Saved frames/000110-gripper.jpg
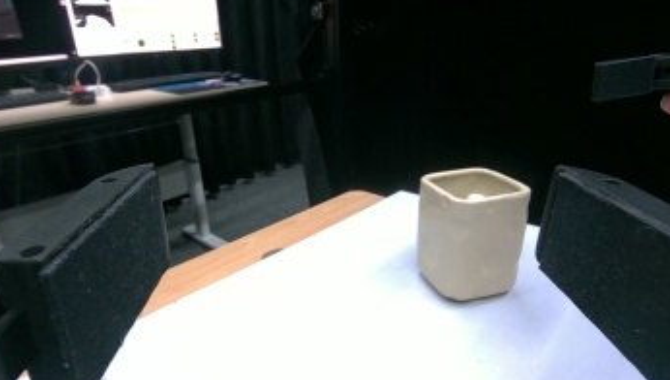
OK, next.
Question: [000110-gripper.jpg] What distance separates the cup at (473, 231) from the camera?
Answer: Approx. 37 cm

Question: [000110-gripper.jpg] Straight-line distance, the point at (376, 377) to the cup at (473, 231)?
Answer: Approx. 15 cm

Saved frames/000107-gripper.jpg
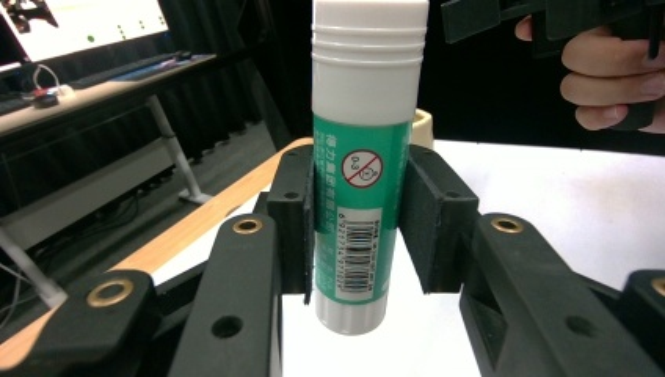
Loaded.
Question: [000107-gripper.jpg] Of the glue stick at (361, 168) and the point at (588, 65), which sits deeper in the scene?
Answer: The point at (588, 65)

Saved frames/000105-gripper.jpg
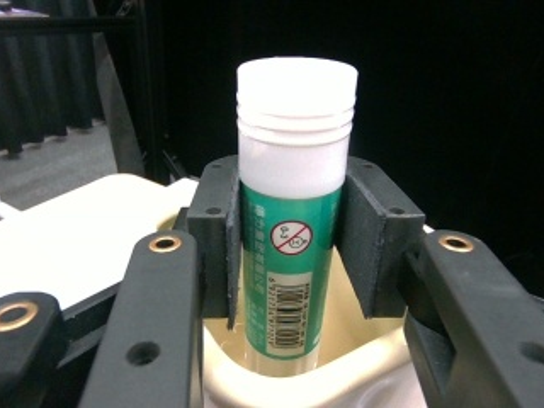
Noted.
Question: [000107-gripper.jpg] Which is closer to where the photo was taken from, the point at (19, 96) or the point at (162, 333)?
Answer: The point at (162, 333)

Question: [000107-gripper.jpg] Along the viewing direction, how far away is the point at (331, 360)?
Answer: Approx. 26 cm

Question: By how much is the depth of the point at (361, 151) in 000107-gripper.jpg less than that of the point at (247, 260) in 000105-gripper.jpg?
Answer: 2 cm

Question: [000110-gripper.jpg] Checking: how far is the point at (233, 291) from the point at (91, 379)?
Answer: Approx. 38 cm

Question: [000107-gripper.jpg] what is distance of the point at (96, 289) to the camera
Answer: Approx. 6 cm

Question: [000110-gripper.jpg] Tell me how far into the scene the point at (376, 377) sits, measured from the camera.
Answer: Approx. 32 cm

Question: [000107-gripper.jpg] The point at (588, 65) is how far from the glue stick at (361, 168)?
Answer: Approx. 21 cm

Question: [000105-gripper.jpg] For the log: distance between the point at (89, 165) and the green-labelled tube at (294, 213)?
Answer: Approx. 211 cm

